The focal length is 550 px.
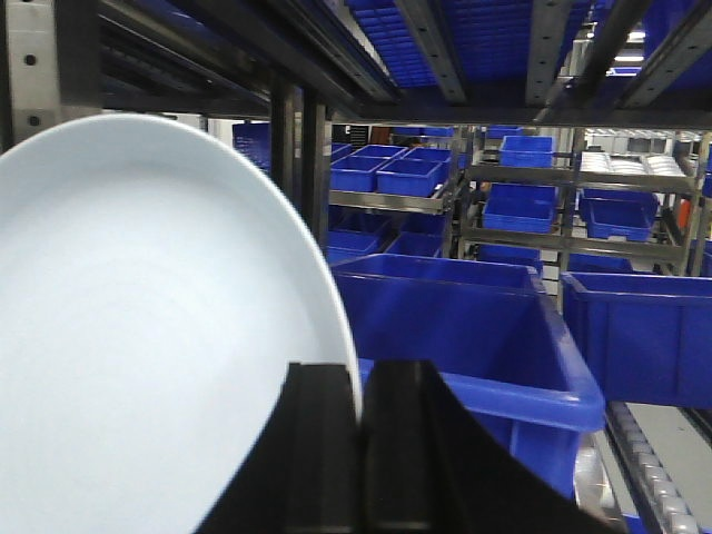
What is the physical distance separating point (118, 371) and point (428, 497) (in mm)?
112

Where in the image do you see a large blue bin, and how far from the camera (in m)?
(467, 335), 0.771 m

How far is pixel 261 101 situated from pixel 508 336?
0.615 meters

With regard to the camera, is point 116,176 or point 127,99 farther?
point 127,99

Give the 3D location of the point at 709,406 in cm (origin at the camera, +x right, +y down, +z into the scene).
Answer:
(54.4, 24.2, 85.2)

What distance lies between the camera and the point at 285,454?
0.085 m

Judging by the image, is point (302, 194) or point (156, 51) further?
point (302, 194)

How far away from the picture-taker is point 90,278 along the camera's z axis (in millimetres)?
163

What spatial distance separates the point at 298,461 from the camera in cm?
8.3

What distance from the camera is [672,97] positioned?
35.53 inches

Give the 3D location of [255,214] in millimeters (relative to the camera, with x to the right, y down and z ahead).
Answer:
(-27, -9, 147)

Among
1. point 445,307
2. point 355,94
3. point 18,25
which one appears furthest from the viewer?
point 355,94

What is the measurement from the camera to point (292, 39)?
2.409 feet

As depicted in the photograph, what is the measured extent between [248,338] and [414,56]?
0.808 metres

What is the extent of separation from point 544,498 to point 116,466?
129mm

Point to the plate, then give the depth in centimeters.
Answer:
[146,335], 15.8 centimeters

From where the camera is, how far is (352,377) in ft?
0.363

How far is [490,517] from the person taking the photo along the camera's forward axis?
66 millimetres

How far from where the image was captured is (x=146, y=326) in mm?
158
